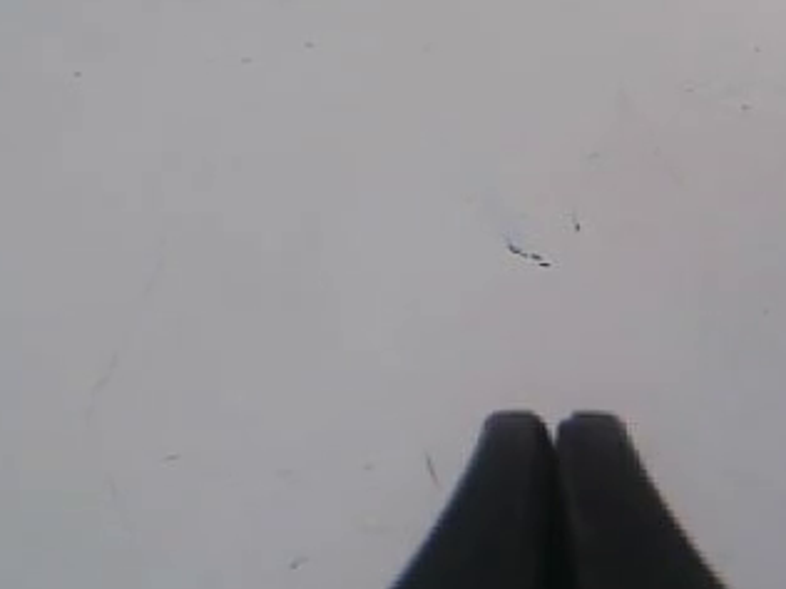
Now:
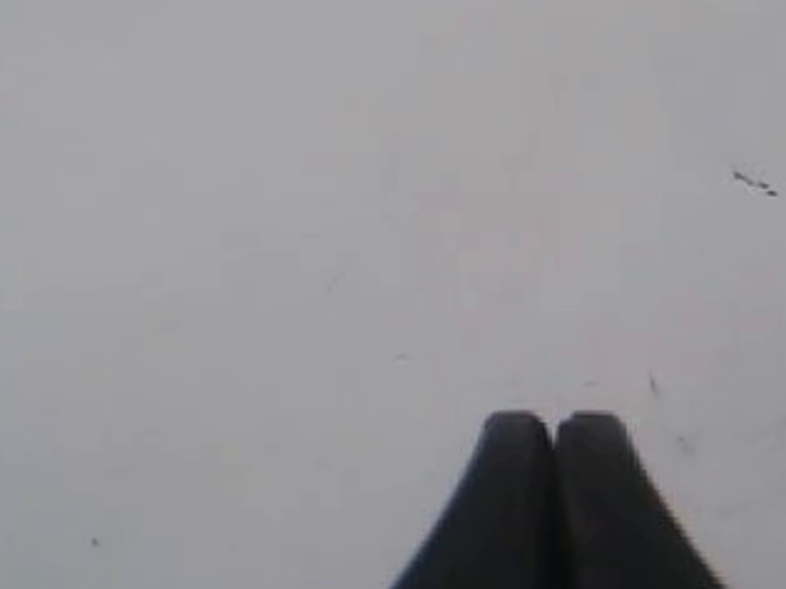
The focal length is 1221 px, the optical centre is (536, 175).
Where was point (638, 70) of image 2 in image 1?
[417, 149]
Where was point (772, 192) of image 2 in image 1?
[545, 263]
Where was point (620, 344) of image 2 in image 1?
[400, 423]
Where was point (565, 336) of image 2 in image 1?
[345, 420]
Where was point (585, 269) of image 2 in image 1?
[365, 350]
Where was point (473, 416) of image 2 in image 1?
[251, 509]
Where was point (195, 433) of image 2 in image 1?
out of view
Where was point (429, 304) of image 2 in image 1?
[206, 397]
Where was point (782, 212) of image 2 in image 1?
[555, 281]
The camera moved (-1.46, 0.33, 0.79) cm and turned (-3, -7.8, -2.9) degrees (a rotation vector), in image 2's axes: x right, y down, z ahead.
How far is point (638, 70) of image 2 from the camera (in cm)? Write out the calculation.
Same point in image 1: (417, 149)
Lens distortion: small
With the camera's turn undone = (417, 149) rotated by (3, 7.8, 2.9) degrees = (587, 83)
Parallax in x = 587 - 638 = -51 px
Pixels from centre = 587 - 536 = 51 px
Depth = (focal length * move right - pixels from centre * move ahead) / parallax = (1221 * (-1.46) - 51 * 0.79) / (-51) = (-1782.66 - 40.29) / (-51) = -1822.95 / (-51) = 35.7 cm
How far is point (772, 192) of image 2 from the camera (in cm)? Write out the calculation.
Same point in image 1: (545, 263)
Lens distortion: small
With the camera's turn undone = (545, 263) rotated by (3, 7.8, 2.9) degrees = (709, 204)
Parallax in x = 709 - 772 = -63 px
Pixels from centre = 709 - 536 = 173 px
Depth = (focal length * move right - pixels from centre * move ahead) / parallax = (1221 * (-1.46) - 173 * 0.79) / (-63) = (-1782.66 - 136.67) / (-63) = -1919.33 / (-63) = 30.5 cm
